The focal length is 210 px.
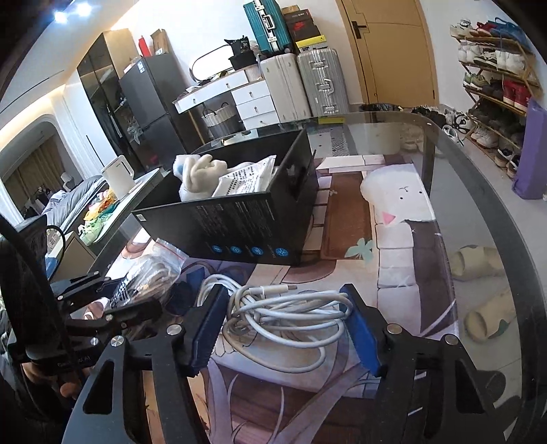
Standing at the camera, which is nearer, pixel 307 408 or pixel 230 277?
pixel 307 408

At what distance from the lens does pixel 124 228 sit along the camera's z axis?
0.361 meters

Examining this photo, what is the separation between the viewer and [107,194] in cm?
93.6

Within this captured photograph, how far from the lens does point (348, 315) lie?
0.101 metres

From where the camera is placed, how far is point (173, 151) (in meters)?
2.055

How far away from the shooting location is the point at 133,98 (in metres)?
1.516

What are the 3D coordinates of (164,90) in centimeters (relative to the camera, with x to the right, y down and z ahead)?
(-128.0, -157.0, 156.9)

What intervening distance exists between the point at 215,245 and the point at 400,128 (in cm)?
41.5

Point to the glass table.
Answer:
(479, 191)

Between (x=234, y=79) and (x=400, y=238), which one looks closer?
(x=400, y=238)

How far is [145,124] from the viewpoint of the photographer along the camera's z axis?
5.868 feet

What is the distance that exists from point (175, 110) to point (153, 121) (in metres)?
0.288

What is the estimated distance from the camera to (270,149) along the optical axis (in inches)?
8.70

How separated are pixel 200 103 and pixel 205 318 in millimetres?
2212

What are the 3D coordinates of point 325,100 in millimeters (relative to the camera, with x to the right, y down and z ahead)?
(350, -1153, 1488)

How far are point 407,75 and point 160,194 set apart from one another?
2512 mm

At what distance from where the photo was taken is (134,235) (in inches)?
12.20

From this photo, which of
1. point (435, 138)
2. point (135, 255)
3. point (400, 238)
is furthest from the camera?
point (435, 138)
